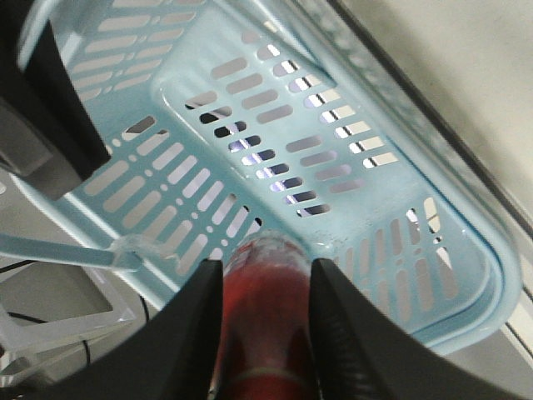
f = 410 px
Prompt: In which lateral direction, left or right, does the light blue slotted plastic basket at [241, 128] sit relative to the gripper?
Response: Left.

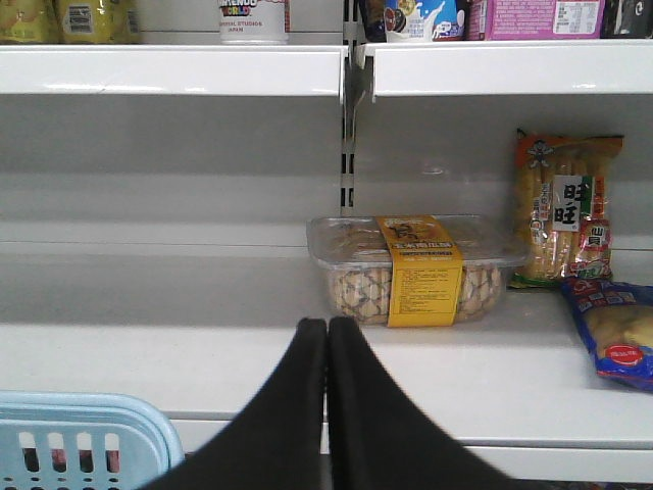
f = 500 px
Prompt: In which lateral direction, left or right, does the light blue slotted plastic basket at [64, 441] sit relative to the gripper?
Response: Left.

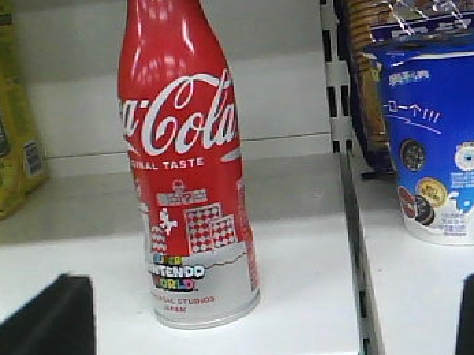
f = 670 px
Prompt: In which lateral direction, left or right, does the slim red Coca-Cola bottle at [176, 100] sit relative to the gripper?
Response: Left.

